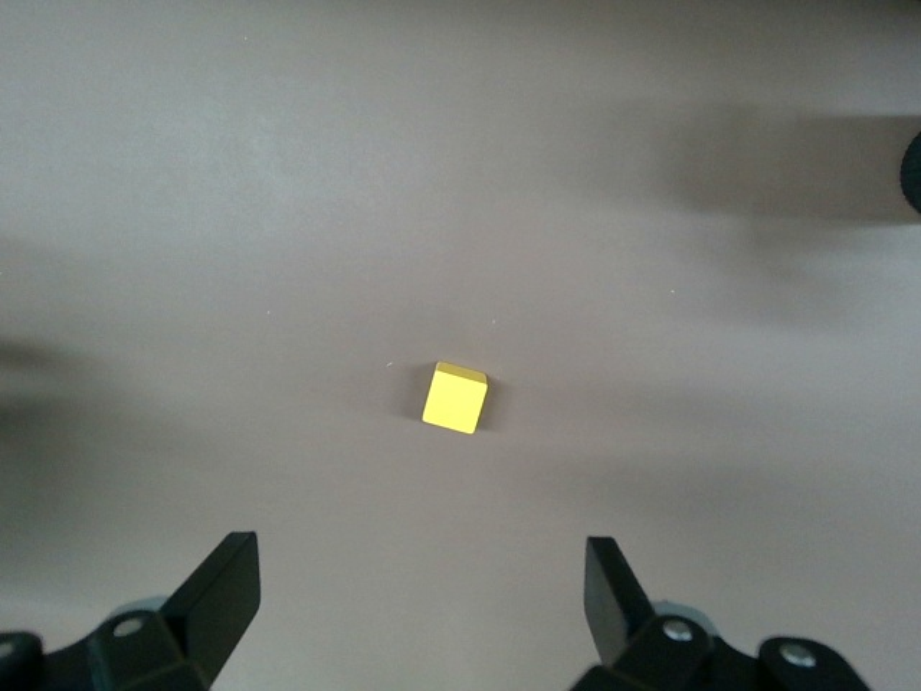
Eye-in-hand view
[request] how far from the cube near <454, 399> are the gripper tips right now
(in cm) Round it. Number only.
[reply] 35
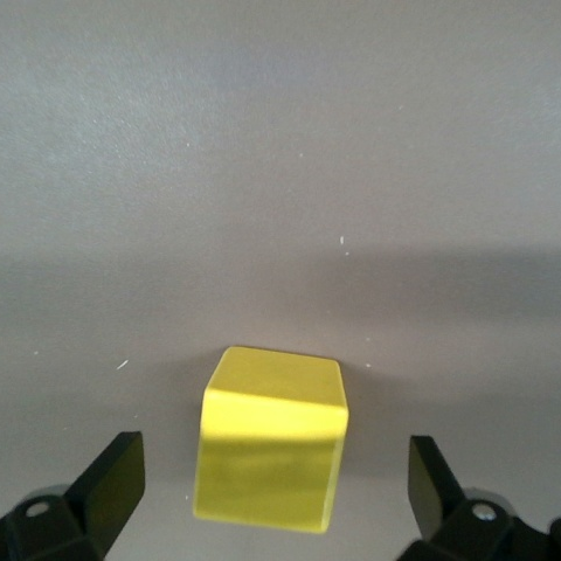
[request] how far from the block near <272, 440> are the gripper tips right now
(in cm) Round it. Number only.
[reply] 1
